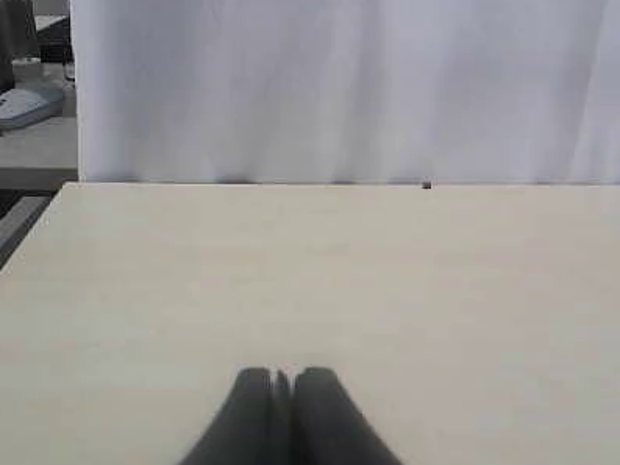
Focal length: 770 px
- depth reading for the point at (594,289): 58cm.
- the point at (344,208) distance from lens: 70cm.
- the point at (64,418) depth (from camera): 45cm.
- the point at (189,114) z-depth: 73cm.
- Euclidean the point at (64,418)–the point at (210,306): 14cm.
